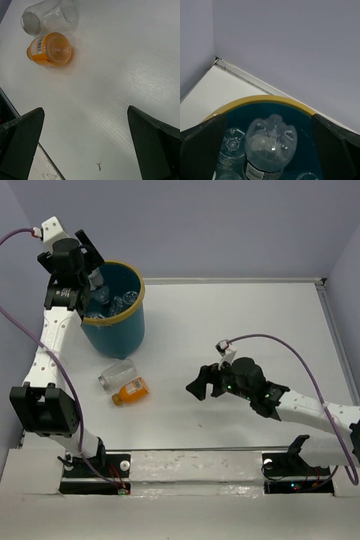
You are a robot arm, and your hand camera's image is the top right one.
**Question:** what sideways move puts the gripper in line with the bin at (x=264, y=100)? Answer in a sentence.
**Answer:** Seen from the wrist camera, the bin at (x=264, y=100) is offset from the fingertips by 9 mm left.

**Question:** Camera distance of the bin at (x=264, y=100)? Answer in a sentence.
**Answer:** The camera depth at the bin at (x=264, y=100) is 249 mm.

